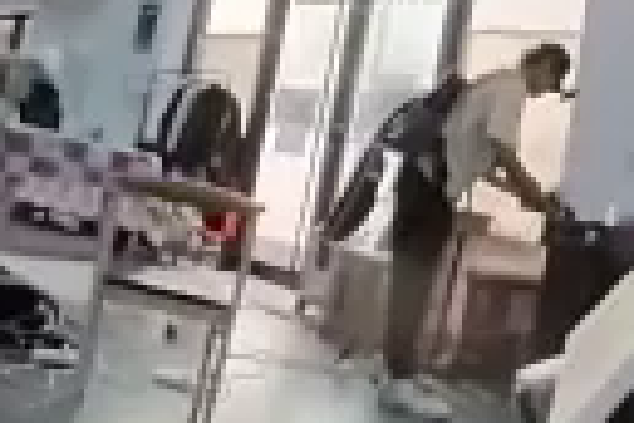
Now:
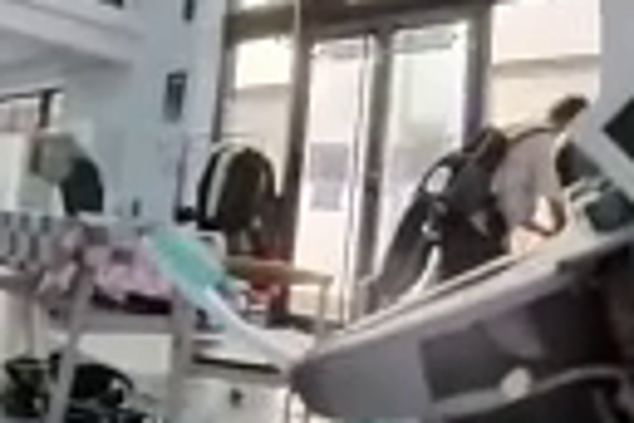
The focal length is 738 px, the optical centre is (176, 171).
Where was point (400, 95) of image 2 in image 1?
[375, 44]
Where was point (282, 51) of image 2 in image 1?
out of view
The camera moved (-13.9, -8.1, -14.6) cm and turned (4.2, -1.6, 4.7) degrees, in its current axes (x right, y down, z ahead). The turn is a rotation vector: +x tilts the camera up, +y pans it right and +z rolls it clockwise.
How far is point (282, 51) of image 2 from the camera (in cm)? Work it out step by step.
In image 1: out of view, so can't triangulate
Depth ≈ 562.7 cm
